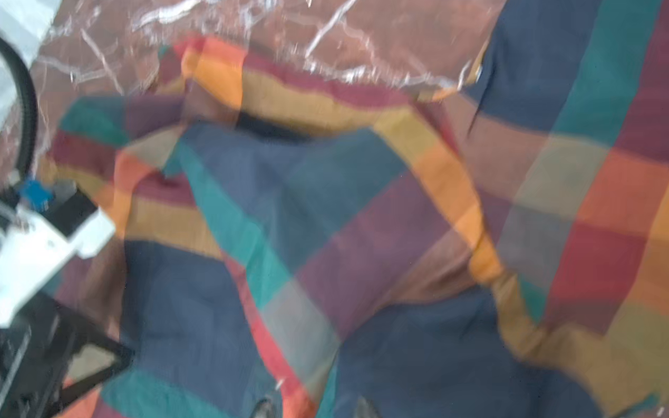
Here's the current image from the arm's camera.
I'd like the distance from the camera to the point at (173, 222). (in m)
Around 0.311 m.
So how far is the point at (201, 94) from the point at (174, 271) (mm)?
Around 161 mm.
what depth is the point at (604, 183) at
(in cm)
Around 23.9 cm.
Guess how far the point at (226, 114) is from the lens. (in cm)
Around 33.5 cm.
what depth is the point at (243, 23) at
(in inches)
Around 14.5 in.
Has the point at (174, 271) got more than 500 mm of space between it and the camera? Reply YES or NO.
NO.
